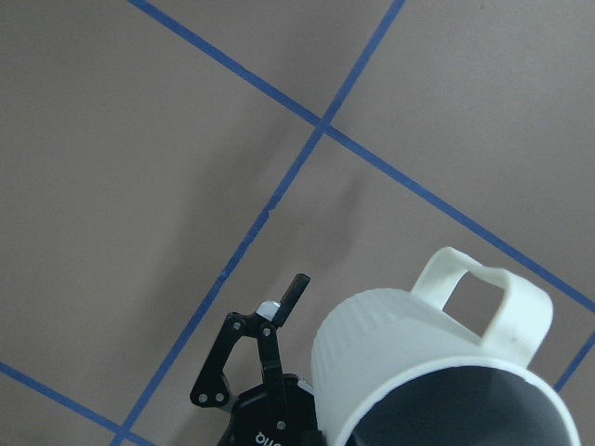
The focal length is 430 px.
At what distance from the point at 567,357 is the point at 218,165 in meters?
0.444

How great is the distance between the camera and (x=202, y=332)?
1.508 feet

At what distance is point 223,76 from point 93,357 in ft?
1.053

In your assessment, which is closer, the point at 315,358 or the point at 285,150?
the point at 315,358

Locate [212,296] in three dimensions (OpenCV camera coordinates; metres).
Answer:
(-0.090, 0.075, 0.455)

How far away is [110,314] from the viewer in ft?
1.479

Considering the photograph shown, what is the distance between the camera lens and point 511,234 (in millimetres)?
467

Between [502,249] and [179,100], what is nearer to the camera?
[179,100]

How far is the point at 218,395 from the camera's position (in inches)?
10.95

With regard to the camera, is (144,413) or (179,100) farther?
(144,413)

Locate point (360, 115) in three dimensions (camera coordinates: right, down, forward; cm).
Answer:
(6.3, -11.2, 44.1)

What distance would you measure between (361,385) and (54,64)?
41.8 centimetres

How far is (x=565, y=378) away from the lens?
49.4 cm

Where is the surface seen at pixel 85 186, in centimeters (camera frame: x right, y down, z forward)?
(-21.3, -3.9, 43.3)

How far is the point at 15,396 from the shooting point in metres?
0.456

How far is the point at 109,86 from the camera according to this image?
16.62 inches

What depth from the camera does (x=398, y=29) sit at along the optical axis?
43.2 cm

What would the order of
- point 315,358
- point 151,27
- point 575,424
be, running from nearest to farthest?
point 315,358, point 151,27, point 575,424

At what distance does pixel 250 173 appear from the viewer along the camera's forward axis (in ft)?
1.448

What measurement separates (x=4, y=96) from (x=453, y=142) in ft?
1.474

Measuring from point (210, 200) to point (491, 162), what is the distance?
296 mm

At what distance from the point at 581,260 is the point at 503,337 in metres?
0.360

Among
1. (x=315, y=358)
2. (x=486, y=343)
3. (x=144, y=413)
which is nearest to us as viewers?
(x=486, y=343)
